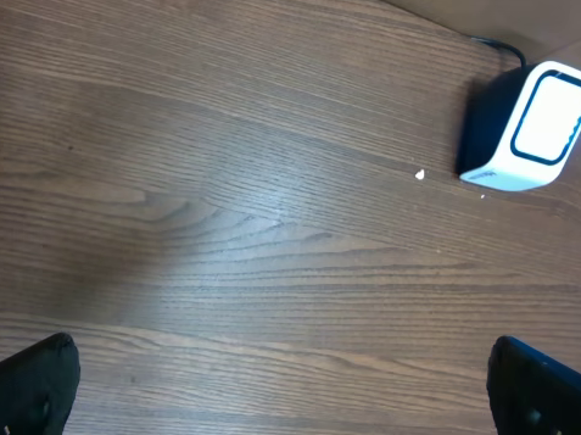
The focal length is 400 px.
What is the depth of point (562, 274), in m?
0.501
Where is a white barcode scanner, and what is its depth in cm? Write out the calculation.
Position in the image: (529, 111)
Edge pixels: (498, 187), (549, 61)
Span in the image = sqrt((549 - 498)**2 + (187 - 61)**2) = 136 px
True span ~ 13.4 cm
Distance = focal length * true span / span in the image = 400 * 13.4 / 136 = 39.4 cm
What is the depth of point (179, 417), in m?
0.371
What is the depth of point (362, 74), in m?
0.416
